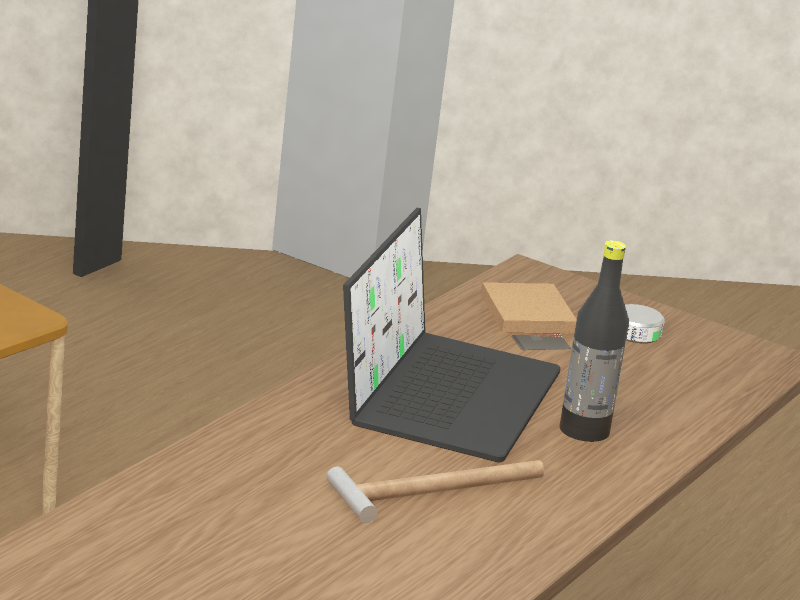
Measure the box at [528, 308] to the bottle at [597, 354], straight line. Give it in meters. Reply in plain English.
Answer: roughly 0.43 m
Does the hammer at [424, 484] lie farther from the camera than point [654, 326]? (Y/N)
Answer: N.
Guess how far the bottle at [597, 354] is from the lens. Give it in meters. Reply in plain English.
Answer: The camera is 3.13 m from the bottle at [597, 354].
